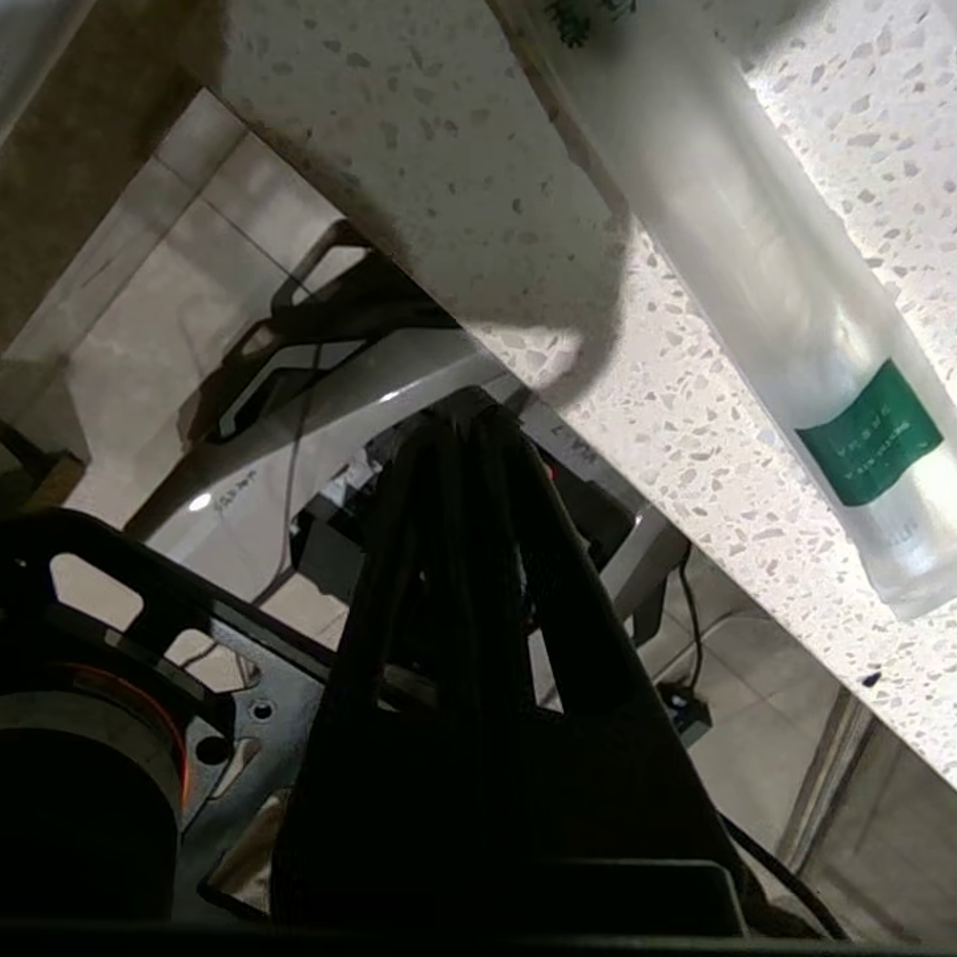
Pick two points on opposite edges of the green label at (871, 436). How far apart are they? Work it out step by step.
Actual size ~ 2.8 cm
Edges: (823, 474), (919, 400)
Apparent size = sqrt((919 - 823)**2 + (474 - 400)**2) = 121 px
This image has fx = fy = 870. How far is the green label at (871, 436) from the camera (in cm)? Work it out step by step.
Distance = focal length * actual size / apparent size = 870 * 2.8 / 121 = 20.1 cm
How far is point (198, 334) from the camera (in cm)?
116.8
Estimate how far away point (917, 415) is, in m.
0.204
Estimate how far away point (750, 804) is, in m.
1.607
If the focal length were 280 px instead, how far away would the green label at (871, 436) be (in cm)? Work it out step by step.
Distance = focal length * actual size / apparent size = 280 * 2.8 / 121 = 6.5 cm
